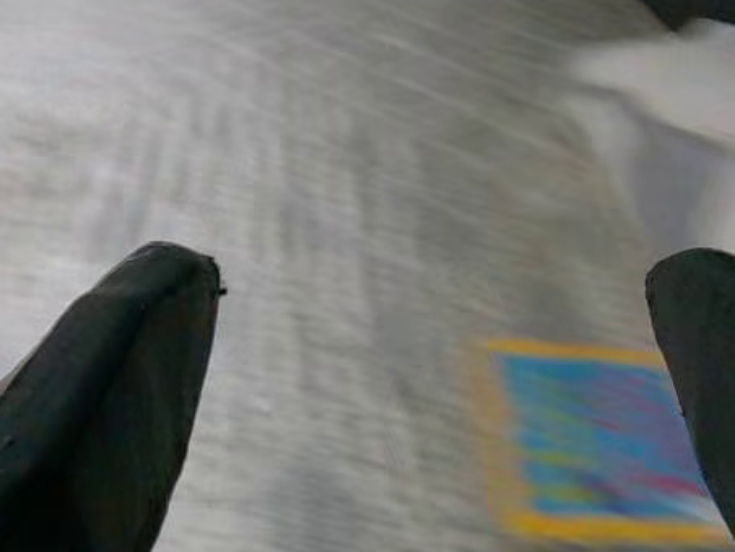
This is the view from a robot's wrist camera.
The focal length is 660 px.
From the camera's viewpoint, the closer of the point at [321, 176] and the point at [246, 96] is the point at [321, 176].
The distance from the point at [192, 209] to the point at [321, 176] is 14 cm.
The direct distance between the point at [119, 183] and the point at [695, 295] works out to 64 cm.
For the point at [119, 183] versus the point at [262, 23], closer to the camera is the point at [119, 183].
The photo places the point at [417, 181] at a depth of 70 cm.
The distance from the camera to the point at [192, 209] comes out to 63 cm.
